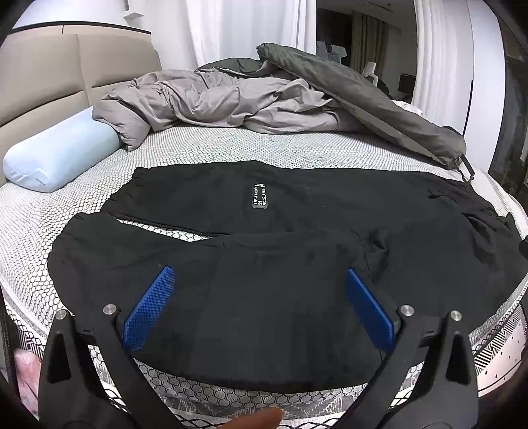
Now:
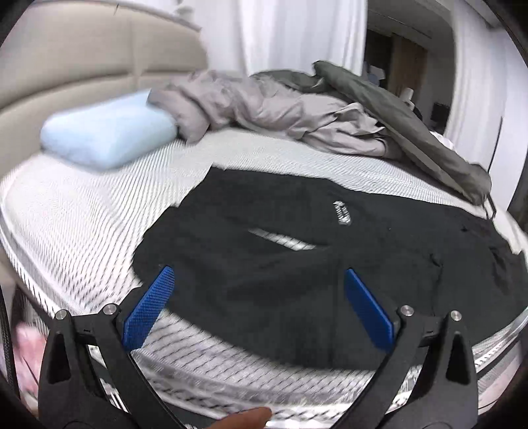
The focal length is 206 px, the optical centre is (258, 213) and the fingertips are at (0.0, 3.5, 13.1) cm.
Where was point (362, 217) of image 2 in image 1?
[288, 197]
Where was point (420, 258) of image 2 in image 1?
[354, 241]
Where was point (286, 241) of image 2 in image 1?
[183, 233]
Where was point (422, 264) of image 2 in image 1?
[357, 248]
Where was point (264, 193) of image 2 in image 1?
[181, 186]
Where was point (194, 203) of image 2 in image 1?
[109, 208]
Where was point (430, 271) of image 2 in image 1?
[368, 256]
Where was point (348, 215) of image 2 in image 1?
[265, 197]
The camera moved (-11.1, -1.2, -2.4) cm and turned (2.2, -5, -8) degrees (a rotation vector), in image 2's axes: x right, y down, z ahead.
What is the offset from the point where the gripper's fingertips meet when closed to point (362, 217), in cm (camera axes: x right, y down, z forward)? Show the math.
Same point in image 1: (288, 197)
Lens distortion: too large to triangulate
Depth ≈ 32.1 cm
Right of the camera ≈ 17.9 cm
Down from the camera ≈ 0.8 cm
Offset = (right, down, depth) − fingertips = (17.9, 0.8, 32.1) − (0.0, 3.5, 13.1) = (17.9, -2.7, 19.0) cm
Between the fingers? no
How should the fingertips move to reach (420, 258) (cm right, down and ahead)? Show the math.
Same point in image 1: (354, 241)
Lens distortion: too large to triangulate
Depth ≈ 23.4 cm
Right of the camera ≈ 24.6 cm
Down from the camera ≈ 6.9 cm
Offset = (right, down, depth) − fingertips = (24.6, 6.9, 23.4) − (0.0, 3.5, 13.1) = (24.6, 3.4, 10.3) cm
Between the fingers? no
